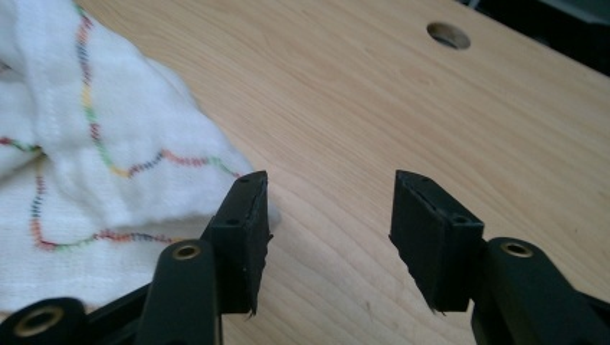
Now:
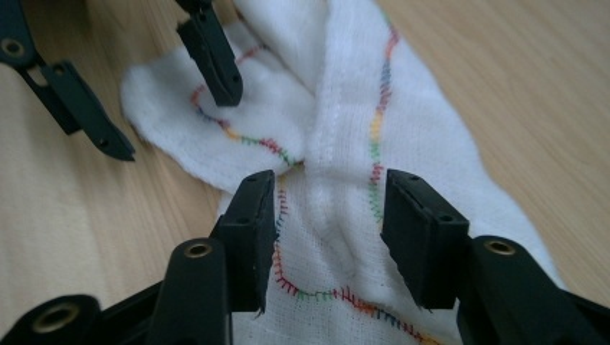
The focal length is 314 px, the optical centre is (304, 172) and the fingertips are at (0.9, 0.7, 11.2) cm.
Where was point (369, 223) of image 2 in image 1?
[99, 169]
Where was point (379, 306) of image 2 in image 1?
[134, 232]
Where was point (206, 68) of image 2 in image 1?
out of view
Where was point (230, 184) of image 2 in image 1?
out of view
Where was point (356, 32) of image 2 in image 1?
[47, 26]
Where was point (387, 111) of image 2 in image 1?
[92, 81]
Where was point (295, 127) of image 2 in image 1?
[25, 120]
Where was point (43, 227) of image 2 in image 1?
out of view
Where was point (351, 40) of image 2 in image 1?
[44, 34]
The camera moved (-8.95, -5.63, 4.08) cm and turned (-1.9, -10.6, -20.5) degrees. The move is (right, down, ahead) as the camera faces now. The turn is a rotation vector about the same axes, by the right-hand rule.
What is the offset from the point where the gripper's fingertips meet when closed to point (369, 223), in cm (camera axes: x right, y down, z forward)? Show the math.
Match in image 1: (99, 169)
Lens distortion: small
Without the rotation = (99, 169) rotated by (1.9, 10.6, 20.5) degrees = (186, 104)
Parallax in x = 186 - 369 = -183 px
Pixels from centre = 186 - 304 = -118 px
Depth = (focal length · move right - pixels from centre · move ahead) / parallax = (314 · (-8.95) - (-118) · 4.08) / (-183) = (-2810.3 - (-481.44)) / (-183) = -2328.86 / (-183) = 12.7 cm
Right of the camera = (x - centre x) · depth / focal length = (369 - 304) · 12.7 / 314 = 2.6 cm
Down from the camera = (y - centre y) · depth / focal length = (223 - 172) · 12.7 / 314 = 2.1 cm
From the fingertips = (right, down, depth) - fingertips = (2.6, 2.1, 12.7) - (0.9, 0.7, 11.2) = (1.7, 1.4, 1.5) cm
If I closed now, would that point be between the fingertips? maybe
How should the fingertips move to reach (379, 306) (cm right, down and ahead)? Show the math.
Match in image 1: (134, 232)
Lens distortion: small
Without the rotation = (134, 232) rotated by (1.9, 10.6, 20.5) degrees = (195, 169)
Parallax in x = 195 - 379 = -184 px
Pixels from centre = 195 - 304 = -109 px
Depth = (focal length · move right - pixels from centre · move ahead) / parallax = (314 · (-8.95) - (-109) · 4.08) / (-184) = (-2810.3 - (-444.72)) / (-184) = -2365.58 / (-184) = 12.9 cm
Right of the camera = (x - centre x) · depth / focal length = (379 - 304) · 12.9 / 314 = 3.1 cm
Down from the camera = (y - centre y) · depth / focal length = (306 - 172) · 12.9 / 314 = 5.5 cm
From the fingertips = (right, down, depth) - fingertips = (3.1, 5.5, 12.9) - (0.9, 0.7, 11.2) = (2.2, 4.8, 1.7) cm
If I closed now, would that point be between the fingertips? no
